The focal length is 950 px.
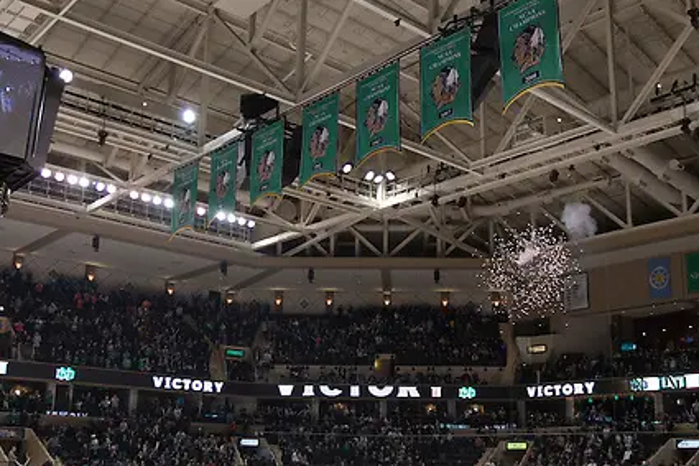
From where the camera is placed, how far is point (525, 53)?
14556 mm

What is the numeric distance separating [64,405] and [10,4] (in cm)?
2227

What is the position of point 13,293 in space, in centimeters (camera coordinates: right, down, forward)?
(-1336, 244, 3735)

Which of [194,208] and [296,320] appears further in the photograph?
[296,320]

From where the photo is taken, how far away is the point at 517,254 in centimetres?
3362

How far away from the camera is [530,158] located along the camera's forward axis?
2308cm

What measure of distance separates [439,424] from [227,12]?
23771 mm

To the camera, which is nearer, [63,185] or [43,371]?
[63,185]

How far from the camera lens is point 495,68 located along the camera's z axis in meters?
15.4

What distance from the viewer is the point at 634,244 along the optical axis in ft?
108

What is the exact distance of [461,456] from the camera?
37.1m

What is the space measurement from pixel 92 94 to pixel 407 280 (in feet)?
65.6

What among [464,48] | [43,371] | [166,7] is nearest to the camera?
[464,48]

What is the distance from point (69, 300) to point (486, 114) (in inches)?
828

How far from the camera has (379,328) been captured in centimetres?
4208

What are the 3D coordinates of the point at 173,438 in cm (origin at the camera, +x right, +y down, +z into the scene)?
(-654, 763, 3537)

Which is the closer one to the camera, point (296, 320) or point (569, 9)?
point (569, 9)

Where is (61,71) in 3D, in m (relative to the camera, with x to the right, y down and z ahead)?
(-3.45, -1.93, 11.20)

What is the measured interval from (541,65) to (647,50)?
9.34m

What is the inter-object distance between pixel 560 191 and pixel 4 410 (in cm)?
2045

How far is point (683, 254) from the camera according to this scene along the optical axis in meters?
32.3

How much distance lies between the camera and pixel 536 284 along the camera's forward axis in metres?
37.6

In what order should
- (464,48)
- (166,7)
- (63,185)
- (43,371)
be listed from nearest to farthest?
(464,48) → (166,7) → (63,185) → (43,371)
